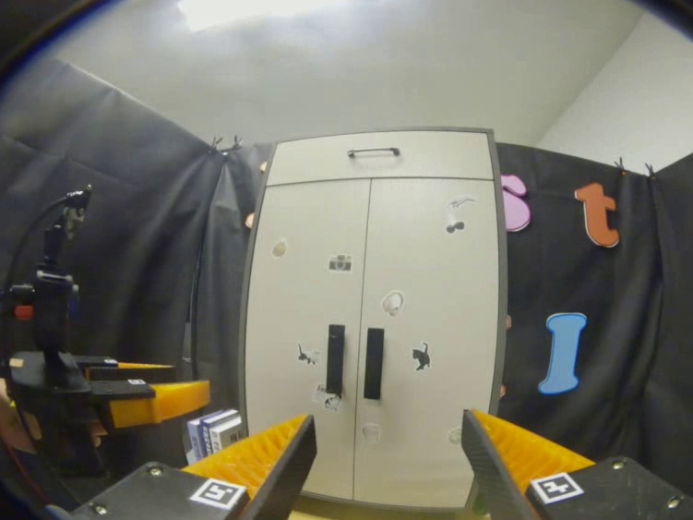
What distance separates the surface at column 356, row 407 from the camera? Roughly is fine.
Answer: around 49 cm
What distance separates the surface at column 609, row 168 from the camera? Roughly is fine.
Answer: around 86 cm
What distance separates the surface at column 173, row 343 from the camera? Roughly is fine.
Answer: around 96 cm
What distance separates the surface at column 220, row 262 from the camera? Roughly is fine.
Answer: around 108 cm
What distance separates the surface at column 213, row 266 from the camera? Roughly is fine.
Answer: around 108 cm
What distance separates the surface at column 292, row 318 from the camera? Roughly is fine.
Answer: around 58 cm
